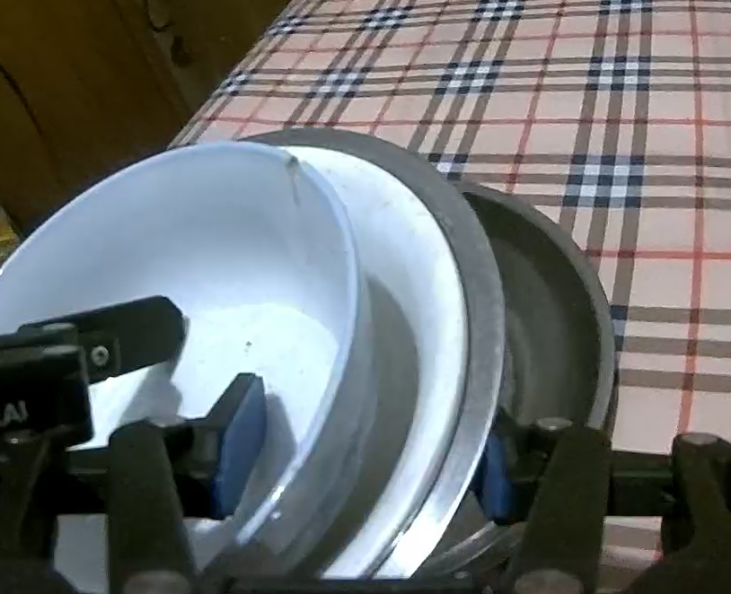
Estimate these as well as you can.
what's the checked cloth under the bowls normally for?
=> covering a table
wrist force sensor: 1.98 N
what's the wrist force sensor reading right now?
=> The wrist force sensor reads 1.98 N.
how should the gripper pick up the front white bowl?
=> pinch it by the rim
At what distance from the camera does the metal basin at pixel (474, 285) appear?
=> 4.9 in
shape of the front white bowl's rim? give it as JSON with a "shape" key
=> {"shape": "round"}
